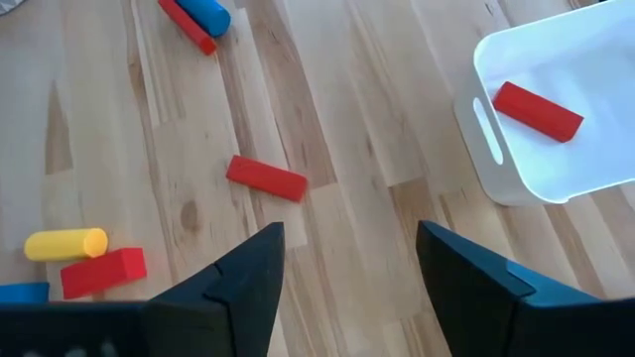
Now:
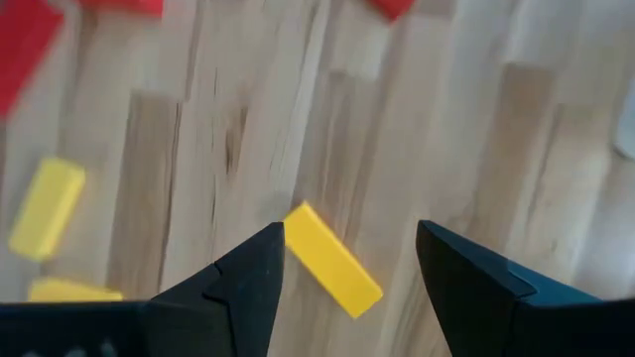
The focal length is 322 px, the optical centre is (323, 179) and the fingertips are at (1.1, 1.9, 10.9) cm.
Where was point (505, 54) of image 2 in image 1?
[384, 183]
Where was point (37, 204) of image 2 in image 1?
out of view
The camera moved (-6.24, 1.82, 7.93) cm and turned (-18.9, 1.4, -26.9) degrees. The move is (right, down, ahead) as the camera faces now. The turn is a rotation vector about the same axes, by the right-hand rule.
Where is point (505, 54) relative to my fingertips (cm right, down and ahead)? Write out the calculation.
Same point in image 1: (384, 183)
Lens distortion: small
With the camera's turn undone = (384, 183) rotated by (18.9, -1.4, 26.9) degrees = (395, 105)
Parallax in x = 395 - 505 = -110 px
Pixels from centre = 395 - 323 = 72 px
Depth = (focal length × move right - pixels from centre × move ahead) / parallax = (322 × (-6.24) - 72 × 7.93) / (-110) = (-2009.28 - 570.96) / (-110) = -2580.24 / (-110) = 23.5 cm
Right of the camera ≈ 13.4 cm
Down from the camera ≈ -9.3 cm
From the fingertips = (right, down, depth) - fingertips = (13.4, -9.3, 23.5) - (1.1, 1.9, 10.9) = (12.3, -11.2, 12.6) cm
Between the fingers? no
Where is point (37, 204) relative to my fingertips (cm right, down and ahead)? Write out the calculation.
Same point in image 1: out of view, so can't triangulate
Estimated depth ≈ 23.4 cm
Right of the camera ≈ -21.1 cm
Down from the camera ≈ 1.8 cm
From the fingertips = (right, down, depth) - fingertips = (-21.1, 1.8, 23.4) - (1.1, 1.9, 10.9) = (-22.2, -0.1, 12.5) cm
Between the fingers? no
